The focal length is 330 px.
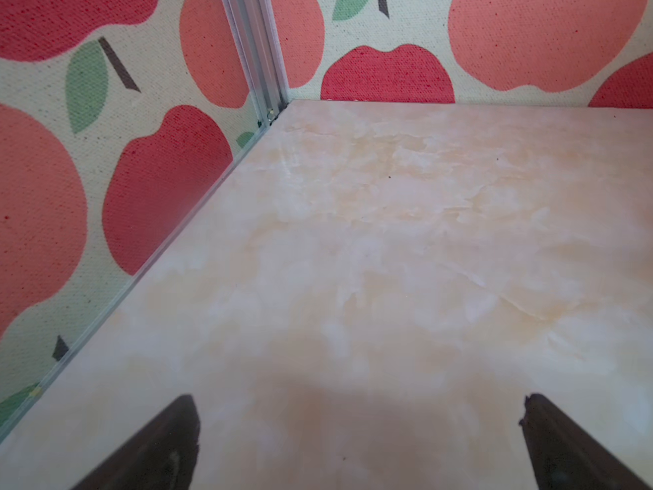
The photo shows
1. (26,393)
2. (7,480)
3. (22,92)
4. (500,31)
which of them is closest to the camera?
(7,480)

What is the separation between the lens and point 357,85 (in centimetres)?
43.4

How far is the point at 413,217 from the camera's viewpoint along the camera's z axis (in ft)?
0.832

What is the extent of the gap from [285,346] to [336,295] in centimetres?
4.3

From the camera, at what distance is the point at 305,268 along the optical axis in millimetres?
240

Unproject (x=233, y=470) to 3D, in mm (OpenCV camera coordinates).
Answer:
(-41, 97, 167)

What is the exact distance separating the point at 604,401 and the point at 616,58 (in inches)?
13.88

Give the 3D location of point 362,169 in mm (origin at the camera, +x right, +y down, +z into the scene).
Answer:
(35, -67, 307)

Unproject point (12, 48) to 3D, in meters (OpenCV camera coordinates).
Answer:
(-0.198, -0.118, 0.227)

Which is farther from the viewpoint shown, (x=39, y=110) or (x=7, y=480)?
(x=39, y=110)

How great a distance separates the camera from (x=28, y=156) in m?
0.246

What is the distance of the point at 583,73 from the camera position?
0.332 meters

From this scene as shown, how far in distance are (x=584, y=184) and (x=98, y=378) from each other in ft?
1.179

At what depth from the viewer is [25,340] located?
0.862 ft

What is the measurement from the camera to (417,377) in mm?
176

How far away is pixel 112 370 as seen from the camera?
0.216 meters

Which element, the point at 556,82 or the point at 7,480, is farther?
the point at 556,82

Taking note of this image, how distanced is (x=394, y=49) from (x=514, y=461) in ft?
1.304

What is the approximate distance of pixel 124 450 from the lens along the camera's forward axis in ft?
0.263

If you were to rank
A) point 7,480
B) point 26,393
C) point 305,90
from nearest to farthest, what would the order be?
1. point 7,480
2. point 26,393
3. point 305,90

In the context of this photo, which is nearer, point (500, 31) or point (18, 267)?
point (18, 267)

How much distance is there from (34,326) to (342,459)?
24.3 centimetres

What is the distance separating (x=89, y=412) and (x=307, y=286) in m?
0.131
